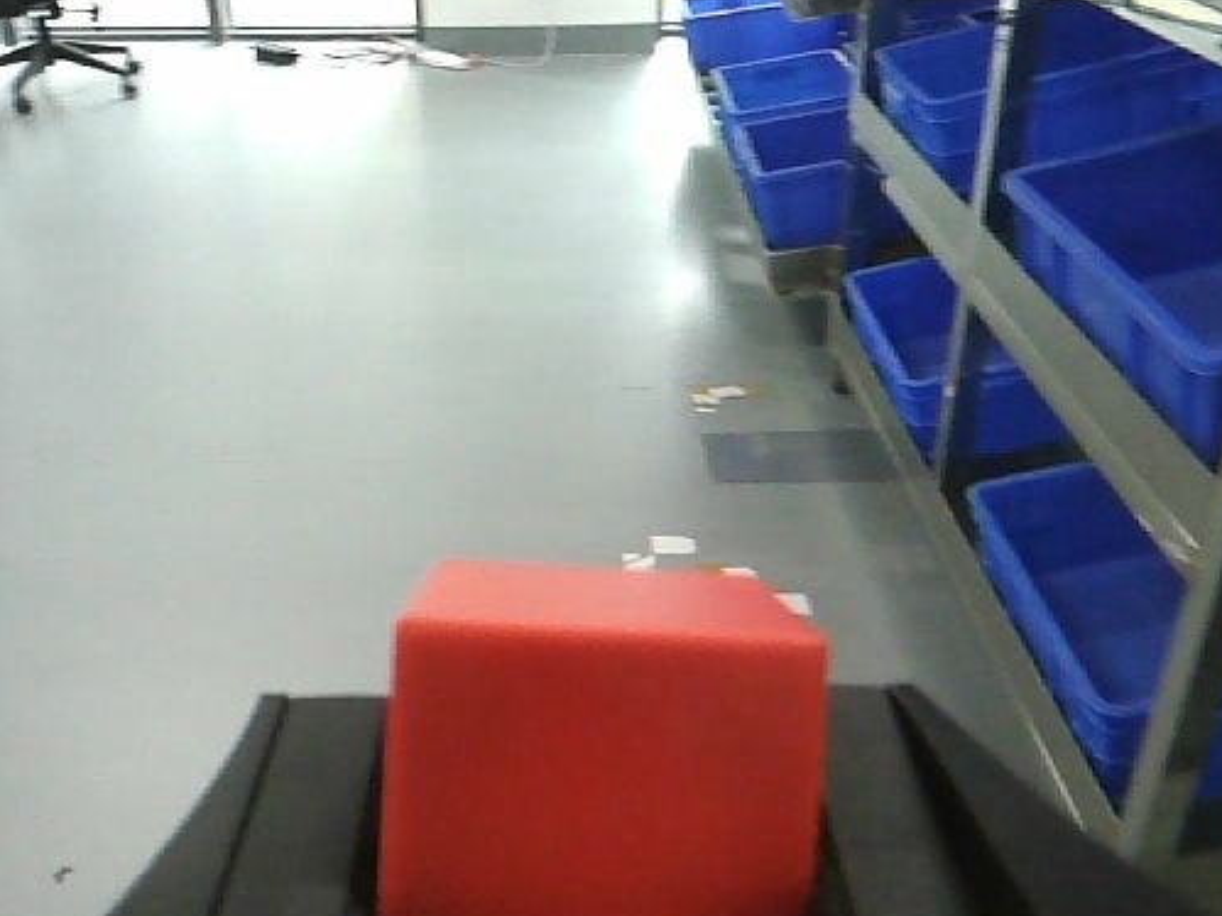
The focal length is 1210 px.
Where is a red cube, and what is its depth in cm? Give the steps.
Location: (601, 799)
Endpoints: (386, 801), (818, 822)
Size in the image = sqrt((818 - 386)^2 + (822 - 801)^2) = 433 px
True size ≈ 3.2 cm
Distance from the camera = focal length * true size / size in the image = 1210 * 3.2 / 433 = 8.9 cm
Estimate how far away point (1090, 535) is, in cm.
151.5
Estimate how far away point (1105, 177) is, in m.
1.31
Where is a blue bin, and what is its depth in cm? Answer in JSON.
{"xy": [1090, 593], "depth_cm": 145.8}
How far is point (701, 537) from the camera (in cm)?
187.2
